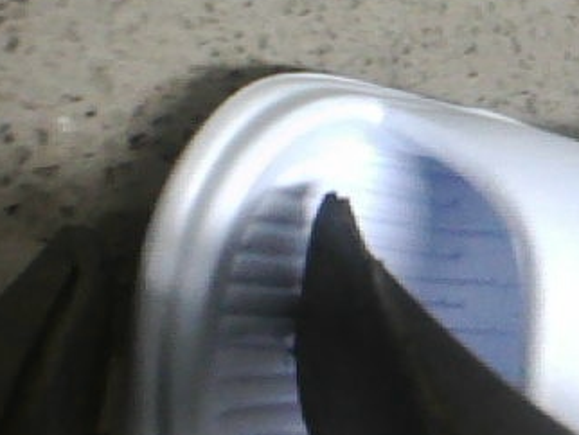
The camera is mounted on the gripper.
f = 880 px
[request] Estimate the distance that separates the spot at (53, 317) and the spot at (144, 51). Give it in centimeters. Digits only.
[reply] 4.8
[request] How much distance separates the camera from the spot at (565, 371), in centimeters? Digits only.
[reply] 12.7
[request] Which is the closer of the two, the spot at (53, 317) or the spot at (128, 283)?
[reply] spot at (53, 317)
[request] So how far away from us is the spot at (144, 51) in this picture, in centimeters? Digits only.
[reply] 12.9
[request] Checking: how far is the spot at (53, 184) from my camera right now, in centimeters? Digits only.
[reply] 12.2
